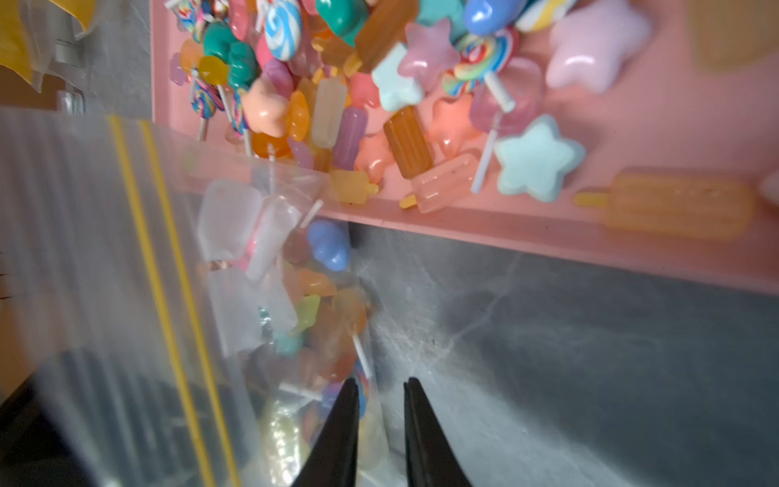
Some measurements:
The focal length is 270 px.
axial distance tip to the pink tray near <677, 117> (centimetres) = 1.8
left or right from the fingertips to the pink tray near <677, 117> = right
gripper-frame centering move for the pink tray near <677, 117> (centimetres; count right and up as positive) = (8.1, 8.2)
